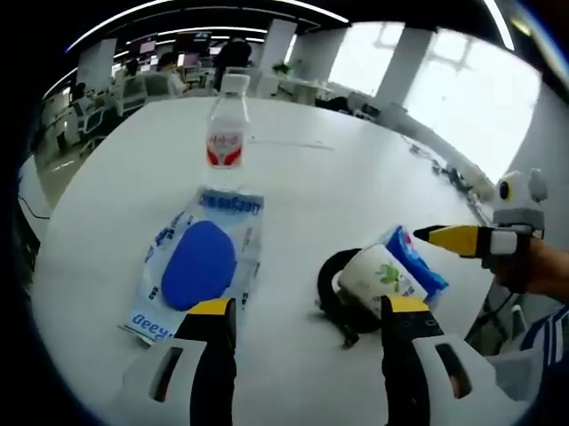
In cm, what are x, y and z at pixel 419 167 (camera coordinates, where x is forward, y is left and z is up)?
(73.2, -53.5, 23.9)

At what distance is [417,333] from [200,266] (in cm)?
19.4

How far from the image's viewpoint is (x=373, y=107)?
7.305ft

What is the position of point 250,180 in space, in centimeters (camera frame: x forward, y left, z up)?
(31.4, 9.2, 6.6)

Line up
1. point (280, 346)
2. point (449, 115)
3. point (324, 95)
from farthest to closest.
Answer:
point (324, 95)
point (449, 115)
point (280, 346)

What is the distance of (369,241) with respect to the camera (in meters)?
0.288

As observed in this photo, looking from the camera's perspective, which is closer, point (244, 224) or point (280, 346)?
point (280, 346)

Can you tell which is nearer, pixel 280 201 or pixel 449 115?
pixel 280 201

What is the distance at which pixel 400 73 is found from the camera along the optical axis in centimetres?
197.9

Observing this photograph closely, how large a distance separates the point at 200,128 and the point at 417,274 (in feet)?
1.945

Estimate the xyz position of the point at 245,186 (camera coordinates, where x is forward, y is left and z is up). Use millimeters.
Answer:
(299, 95, 53)

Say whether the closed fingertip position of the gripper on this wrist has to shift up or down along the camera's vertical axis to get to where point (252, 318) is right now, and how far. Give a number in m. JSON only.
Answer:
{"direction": "down", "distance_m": 0.048}

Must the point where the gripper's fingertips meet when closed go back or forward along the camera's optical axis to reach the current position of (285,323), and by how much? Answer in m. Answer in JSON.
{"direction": "forward", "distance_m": 0.045}

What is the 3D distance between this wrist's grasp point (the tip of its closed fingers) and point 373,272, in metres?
0.077

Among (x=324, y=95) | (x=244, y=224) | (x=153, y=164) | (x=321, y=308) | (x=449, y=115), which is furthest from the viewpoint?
(x=324, y=95)

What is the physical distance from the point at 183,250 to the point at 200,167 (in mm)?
192

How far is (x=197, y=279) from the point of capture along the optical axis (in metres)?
0.163

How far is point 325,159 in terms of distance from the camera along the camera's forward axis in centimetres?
45.7

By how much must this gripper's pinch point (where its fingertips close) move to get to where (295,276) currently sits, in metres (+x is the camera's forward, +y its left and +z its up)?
(0.088, 0.006, -0.016)

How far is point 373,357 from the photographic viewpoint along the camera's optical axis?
15.8cm

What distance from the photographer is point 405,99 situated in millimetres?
2086

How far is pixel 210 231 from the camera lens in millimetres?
206

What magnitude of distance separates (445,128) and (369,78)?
1780 mm

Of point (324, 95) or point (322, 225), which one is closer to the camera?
point (322, 225)

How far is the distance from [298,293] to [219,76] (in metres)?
2.568

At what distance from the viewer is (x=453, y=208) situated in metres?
0.549

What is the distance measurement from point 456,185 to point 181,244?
4.083 ft
